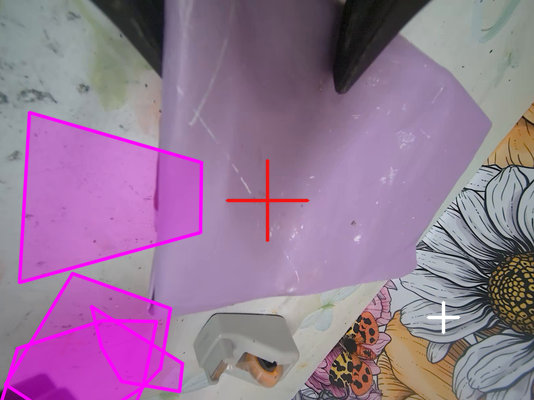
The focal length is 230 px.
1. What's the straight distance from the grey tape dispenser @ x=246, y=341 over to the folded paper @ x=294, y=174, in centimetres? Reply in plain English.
Around 20.4cm, point to point.
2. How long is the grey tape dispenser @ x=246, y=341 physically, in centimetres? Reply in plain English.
Around 12.3cm long.
